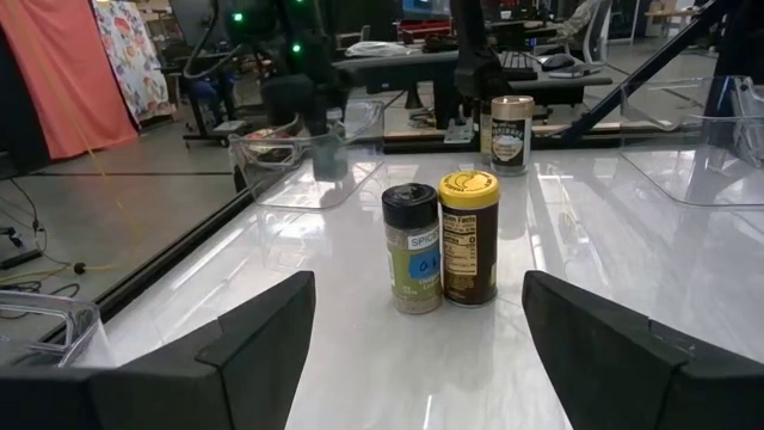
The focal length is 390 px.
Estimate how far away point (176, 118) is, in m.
5.570
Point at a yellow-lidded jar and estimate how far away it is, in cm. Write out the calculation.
Location: (469, 239)
Endpoints: (469, 170), (469, 303)
Size in pixels = 303 - 170 = 133 px
True size ≈ 11.5 cm
Distance from the camera = focal length × true size / size in pixels = 390 × 11.5 / 133 = 33.7 cm
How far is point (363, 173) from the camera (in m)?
0.673
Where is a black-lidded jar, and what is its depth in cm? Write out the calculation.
Location: (411, 250)
Endpoints: (408, 183), (416, 313)
Size in pixels = √((416 - 408)² + (313 - 183)²) = 130 px
True size ≈ 11.2 cm
Distance from the camera = focal length × true size / size in pixels = 390 × 11.2 / 130 = 33.6 cm
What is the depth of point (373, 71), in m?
1.091
